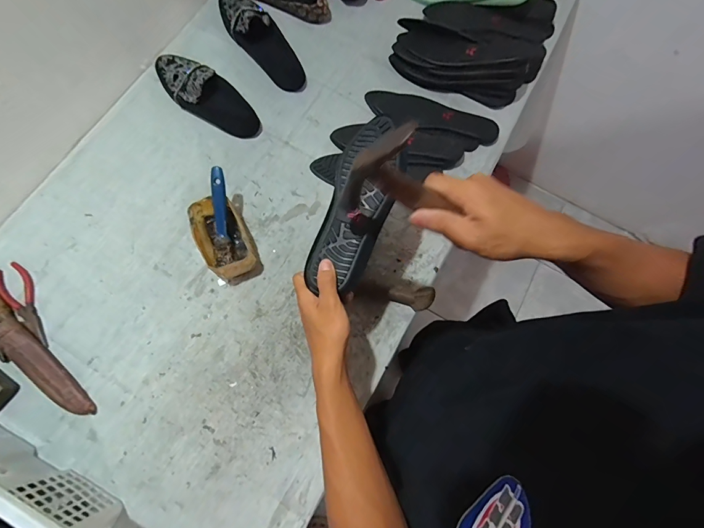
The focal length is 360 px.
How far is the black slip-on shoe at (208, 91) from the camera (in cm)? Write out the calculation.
Edges: (154, 64), (261, 125)
Physical size parallel to the image plane: about 23.1 cm
Apparent size = sqrt((261 - 154)^2 + (125 - 64)^2) = 123 px
Distance = focal length * physical size / apparent size = 360 * 23.1 / 123 = 67.6 cm
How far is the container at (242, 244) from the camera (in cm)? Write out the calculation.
Edges: (202, 198), (242, 281)
Physical size parallel to the image plane: about 15.2 cm
Apparent size = sqrt((242 - 202)^2 + (281 - 198)^2) = 92 px
Distance = focal length * physical size / apparent size = 360 * 15.2 / 92 = 59.5 cm
